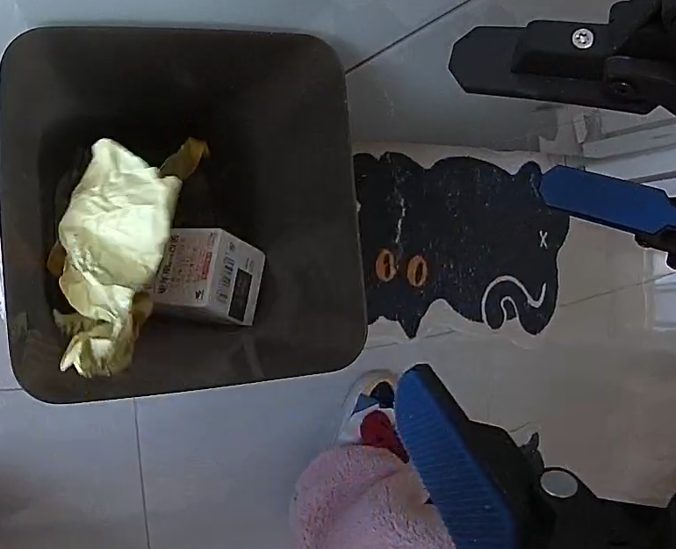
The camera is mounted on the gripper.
- nearest pick (point (659, 220), point (360, 23)): point (659, 220)
- point (385, 391) depth estimate (millimeters): 758
- point (619, 115) depth estimate (millimeters): 969
